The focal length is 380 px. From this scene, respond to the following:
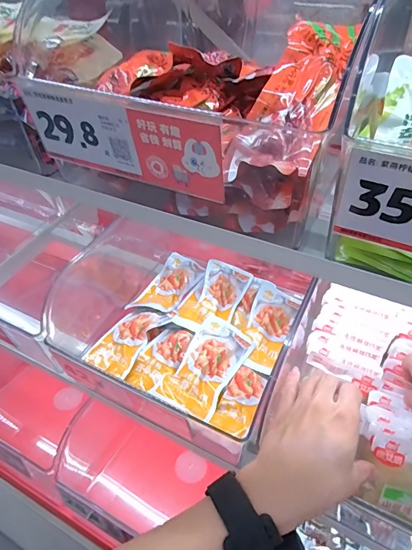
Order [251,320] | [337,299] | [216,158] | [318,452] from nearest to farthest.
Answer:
1. [216,158]
2. [318,452]
3. [337,299]
4. [251,320]

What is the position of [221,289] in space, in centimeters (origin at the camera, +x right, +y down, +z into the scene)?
(2.2, 2.0, 53.1)

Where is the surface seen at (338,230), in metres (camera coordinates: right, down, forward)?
(0.084, -0.028, 0.239)

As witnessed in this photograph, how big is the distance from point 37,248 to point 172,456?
17.08 inches

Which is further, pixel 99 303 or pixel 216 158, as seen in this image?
pixel 99 303

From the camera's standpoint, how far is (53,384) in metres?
0.787

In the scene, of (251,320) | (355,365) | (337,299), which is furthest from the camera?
(251,320)

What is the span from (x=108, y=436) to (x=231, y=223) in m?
0.470

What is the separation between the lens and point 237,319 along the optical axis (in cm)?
51.1

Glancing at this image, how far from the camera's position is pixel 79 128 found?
28.7 cm

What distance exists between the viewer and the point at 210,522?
25.2 cm

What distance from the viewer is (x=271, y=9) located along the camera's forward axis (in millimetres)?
613

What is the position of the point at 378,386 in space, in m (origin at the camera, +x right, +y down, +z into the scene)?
(0.173, 0.112, 0.378)

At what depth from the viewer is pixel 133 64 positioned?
0.352m

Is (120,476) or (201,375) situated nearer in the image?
(201,375)

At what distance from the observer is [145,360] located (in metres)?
0.457

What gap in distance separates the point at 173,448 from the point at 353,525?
281mm

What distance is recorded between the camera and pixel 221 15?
2.089 ft

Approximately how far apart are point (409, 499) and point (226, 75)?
41.8 cm

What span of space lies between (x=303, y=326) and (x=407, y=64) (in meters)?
0.262

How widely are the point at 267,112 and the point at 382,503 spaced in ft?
1.131

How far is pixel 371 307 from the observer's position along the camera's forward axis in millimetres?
416

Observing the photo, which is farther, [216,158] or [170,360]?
[170,360]
